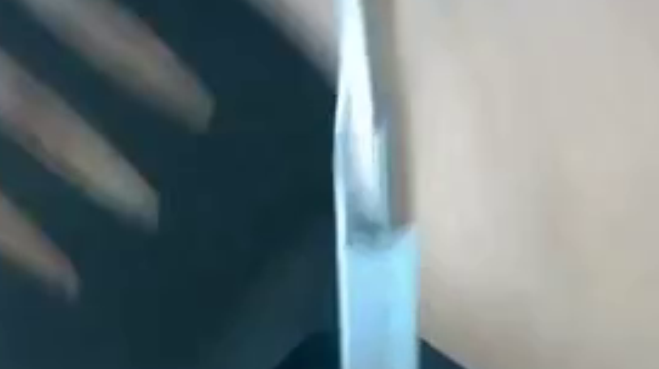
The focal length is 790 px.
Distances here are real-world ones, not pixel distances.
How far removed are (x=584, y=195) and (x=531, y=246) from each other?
0.44 inches

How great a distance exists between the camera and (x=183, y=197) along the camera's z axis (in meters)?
0.133

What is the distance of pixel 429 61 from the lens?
5.24 inches

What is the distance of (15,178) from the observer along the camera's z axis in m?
0.135

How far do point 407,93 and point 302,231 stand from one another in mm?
29

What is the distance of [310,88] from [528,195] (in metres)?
0.039

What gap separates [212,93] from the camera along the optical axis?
0.444 feet

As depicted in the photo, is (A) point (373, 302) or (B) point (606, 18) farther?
(B) point (606, 18)

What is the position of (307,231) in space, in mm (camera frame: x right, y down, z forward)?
(-4, 8, 128)

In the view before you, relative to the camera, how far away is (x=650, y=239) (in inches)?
4.76

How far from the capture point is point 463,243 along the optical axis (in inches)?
5.07

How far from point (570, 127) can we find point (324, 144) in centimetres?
3.9

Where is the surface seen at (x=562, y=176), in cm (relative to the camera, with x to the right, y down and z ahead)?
(3.6, -0.1, 12.5)

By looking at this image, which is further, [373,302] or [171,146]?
[171,146]

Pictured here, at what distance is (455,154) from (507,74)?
0.59 inches

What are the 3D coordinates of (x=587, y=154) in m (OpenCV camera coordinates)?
(0.040, -0.005, 0.125)

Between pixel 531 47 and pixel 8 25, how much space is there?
3.51 inches

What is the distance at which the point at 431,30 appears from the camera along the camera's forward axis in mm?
134

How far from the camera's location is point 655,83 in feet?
0.402

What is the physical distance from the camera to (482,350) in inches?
4.97
